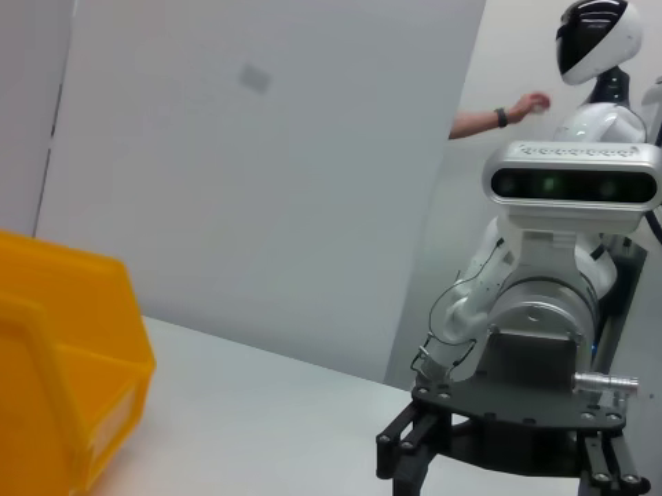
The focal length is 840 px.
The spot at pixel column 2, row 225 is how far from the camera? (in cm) About 81.9 centimeters
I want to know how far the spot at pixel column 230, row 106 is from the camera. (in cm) About 86.2 centimeters
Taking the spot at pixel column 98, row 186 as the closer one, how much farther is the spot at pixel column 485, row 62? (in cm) About 164.8 centimeters
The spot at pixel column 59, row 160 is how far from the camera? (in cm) About 88.6 centimeters
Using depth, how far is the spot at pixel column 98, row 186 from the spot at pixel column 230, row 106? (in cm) About 16.7 centimeters
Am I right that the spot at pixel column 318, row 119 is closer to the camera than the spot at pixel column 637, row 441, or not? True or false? True
